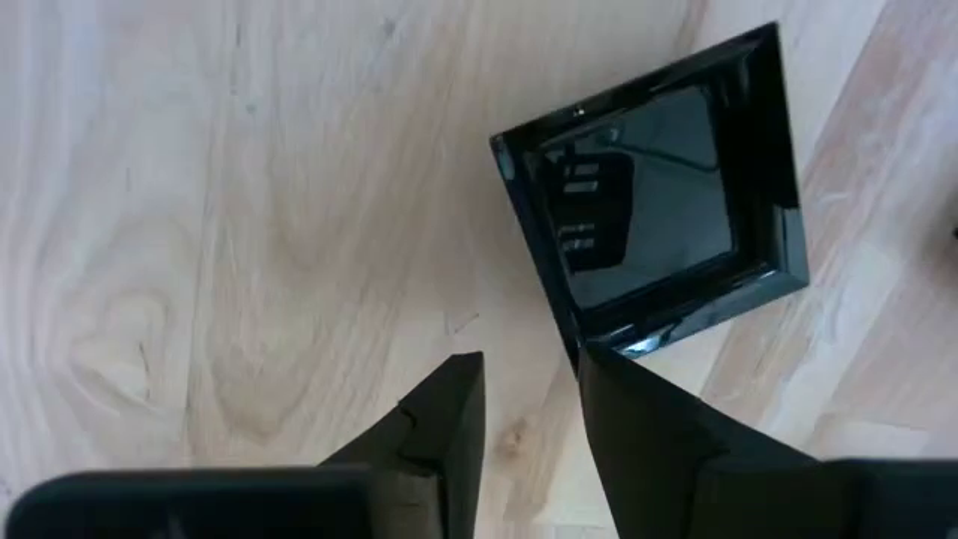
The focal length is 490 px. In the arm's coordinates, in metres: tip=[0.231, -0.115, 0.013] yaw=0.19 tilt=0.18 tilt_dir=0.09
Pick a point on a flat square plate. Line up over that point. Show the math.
Flat square plate: pixel (656, 189)
Going straight down, the gripper lands at: (505, 315)
Error right in the picture ≈ 0.032 m
Error up in the picture ≈ 0.036 m
Picture right, in the arm's axes = (cos(yaw), sin(yaw)) = (cos(0.19), sin(0.19)) = (0.982, 0.189)
Picture up, in the arm's axes = (-sin(yaw), cos(yaw)) = (-0.189, 0.982)
Move = error right × picture right + error up × picture up = 0.032 × (0.982, 0.189) + 0.036 × (-0.189, 0.982) = (0.025, 0.041) m
Goal = tip + move = (0.231, -0.115) + (0.025, 0.041) = (0.256, -0.074) m
Length of the move = √(0.025² + 0.041²) = 0.048 m
Lined up before the move (within 0.02 m)? 0.048 ≥ 0.02, so no
